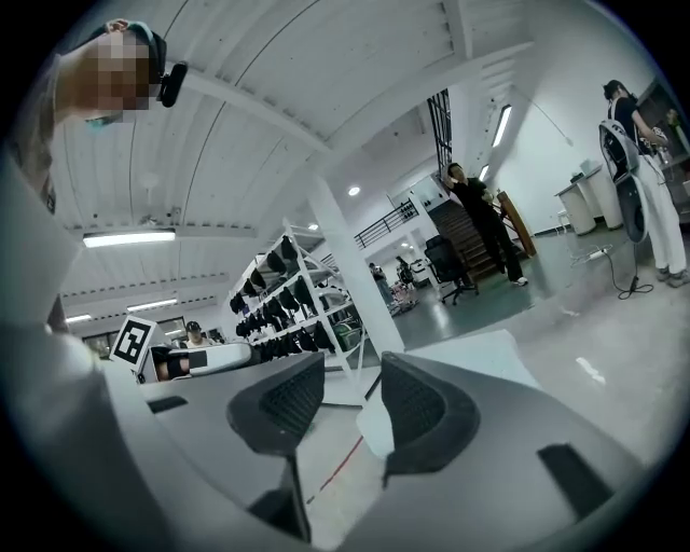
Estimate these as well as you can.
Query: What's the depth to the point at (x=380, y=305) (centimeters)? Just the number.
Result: 171.9
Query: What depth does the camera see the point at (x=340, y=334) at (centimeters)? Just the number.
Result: 149.9
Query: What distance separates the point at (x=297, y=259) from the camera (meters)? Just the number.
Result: 1.447
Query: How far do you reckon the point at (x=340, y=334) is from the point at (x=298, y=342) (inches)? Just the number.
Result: 17.9
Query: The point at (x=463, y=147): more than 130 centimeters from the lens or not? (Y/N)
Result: Y
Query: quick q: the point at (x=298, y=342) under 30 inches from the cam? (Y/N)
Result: N
